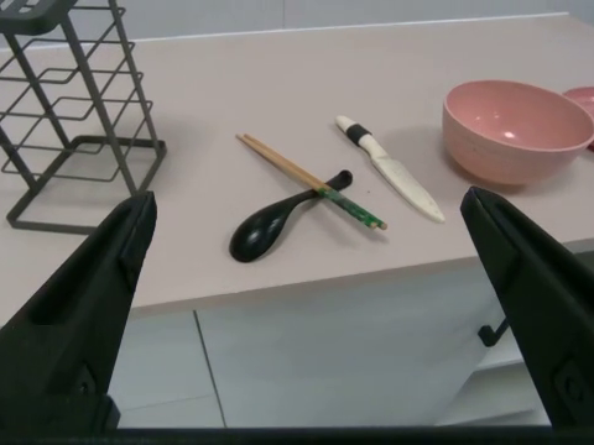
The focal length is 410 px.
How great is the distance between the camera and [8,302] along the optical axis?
328 millimetres

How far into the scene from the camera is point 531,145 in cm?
47.9

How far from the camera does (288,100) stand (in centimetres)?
58.9

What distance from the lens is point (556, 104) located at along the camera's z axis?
0.46m

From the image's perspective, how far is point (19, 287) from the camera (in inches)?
13.34

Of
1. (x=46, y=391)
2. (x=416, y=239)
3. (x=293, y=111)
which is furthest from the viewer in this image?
(x=293, y=111)

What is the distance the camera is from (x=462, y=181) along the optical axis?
455 millimetres

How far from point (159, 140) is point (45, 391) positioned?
0.48 m

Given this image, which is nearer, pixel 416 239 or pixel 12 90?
pixel 416 239

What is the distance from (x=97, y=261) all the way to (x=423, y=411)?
0.76 metres

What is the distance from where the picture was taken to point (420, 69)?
0.68 meters

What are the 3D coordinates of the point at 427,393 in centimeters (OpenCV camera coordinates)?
(21.1, 27.8, 66.0)

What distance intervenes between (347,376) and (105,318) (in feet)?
1.65

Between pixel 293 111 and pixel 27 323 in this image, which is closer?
pixel 27 323

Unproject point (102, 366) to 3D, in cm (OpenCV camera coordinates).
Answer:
(-4.3, 3.2, 8.8)

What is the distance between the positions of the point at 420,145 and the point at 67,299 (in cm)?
48.0

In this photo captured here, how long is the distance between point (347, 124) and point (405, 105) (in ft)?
0.39

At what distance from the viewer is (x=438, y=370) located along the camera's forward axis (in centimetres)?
59.3

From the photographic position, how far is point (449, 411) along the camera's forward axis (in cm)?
88.0

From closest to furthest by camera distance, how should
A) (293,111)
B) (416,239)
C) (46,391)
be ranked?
1. (46,391)
2. (416,239)
3. (293,111)

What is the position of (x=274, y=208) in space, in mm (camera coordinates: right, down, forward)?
(-21, -13, 376)

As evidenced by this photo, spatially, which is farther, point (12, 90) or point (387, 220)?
point (12, 90)

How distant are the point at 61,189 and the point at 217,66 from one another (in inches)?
13.94
